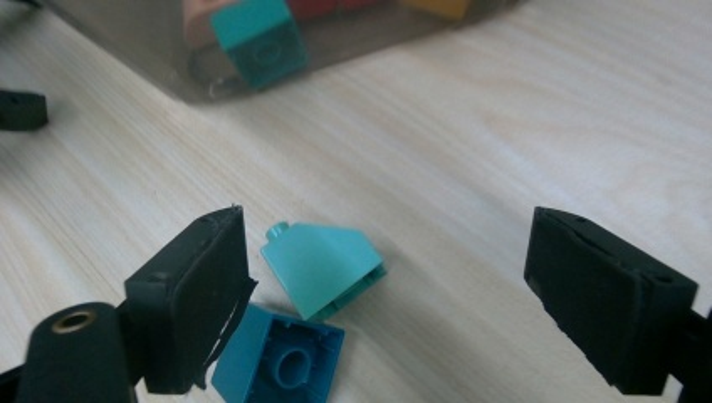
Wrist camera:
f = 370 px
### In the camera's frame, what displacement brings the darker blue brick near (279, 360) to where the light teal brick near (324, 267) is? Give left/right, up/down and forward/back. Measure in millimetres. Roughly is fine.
right 15, up 31, back 1

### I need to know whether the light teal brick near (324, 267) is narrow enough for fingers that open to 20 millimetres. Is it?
no

